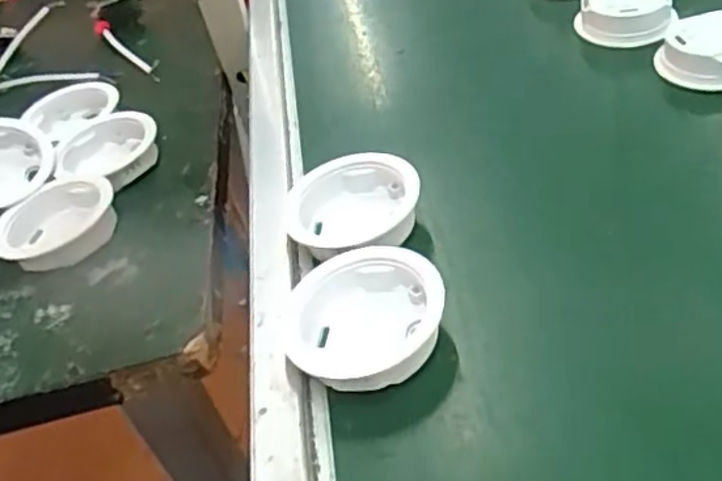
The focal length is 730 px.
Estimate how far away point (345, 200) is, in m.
0.379
